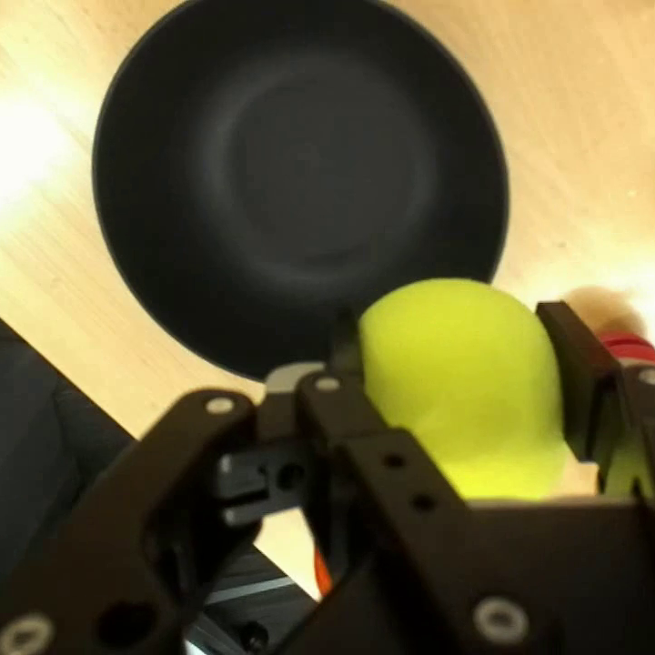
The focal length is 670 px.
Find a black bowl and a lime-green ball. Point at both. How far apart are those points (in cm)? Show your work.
Black bowl: pixel (301, 166), depth ≈ 32.5 cm
Lime-green ball: pixel (459, 362), depth ≈ 14.1 cm
Gap across the image ≈ 9.9 cm
Depth gap = 32.5 − 14.1 = 18.4 cm
Total distance = √(gap across the image² + depth gap²) = √(9.9² + 18.4²) = 20.9 cm
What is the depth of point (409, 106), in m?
0.30
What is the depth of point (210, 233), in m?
0.33
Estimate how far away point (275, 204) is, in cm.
33.4
